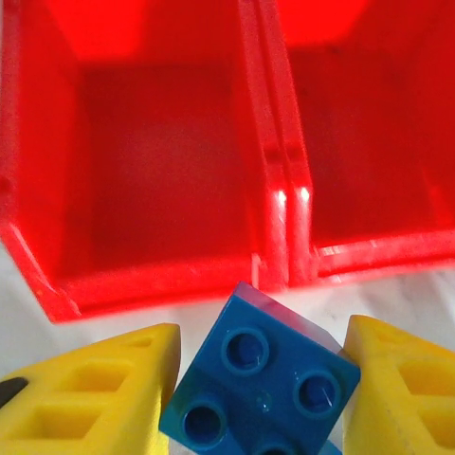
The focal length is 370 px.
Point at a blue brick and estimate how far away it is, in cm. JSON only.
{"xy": [265, 365], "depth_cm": 7.2}
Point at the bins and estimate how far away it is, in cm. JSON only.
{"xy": [275, 227], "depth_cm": 16.8}
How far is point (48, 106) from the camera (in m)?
0.186
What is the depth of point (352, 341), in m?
0.083
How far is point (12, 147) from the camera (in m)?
0.155
